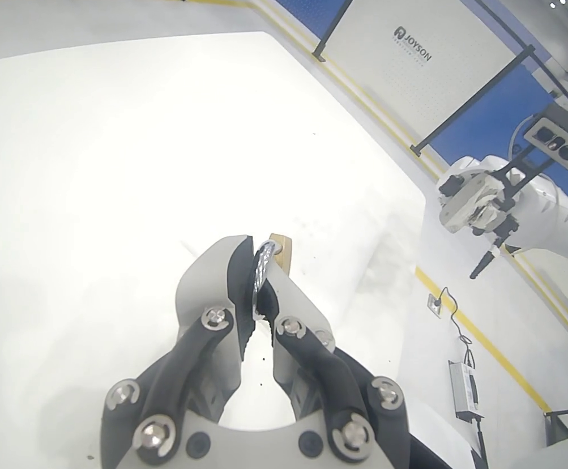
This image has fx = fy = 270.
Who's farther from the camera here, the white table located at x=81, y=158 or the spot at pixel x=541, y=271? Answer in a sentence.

The spot at pixel x=541, y=271 is more distant.

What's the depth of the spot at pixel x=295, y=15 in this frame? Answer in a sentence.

It's roughly 2.98 m from the lens.

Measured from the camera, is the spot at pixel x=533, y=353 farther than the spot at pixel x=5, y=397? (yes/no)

Yes

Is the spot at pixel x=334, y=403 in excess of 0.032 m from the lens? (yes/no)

Yes

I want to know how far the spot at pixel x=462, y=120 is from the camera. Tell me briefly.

2.78 m, roughly.

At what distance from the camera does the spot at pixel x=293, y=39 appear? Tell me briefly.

Around 3.09 m.

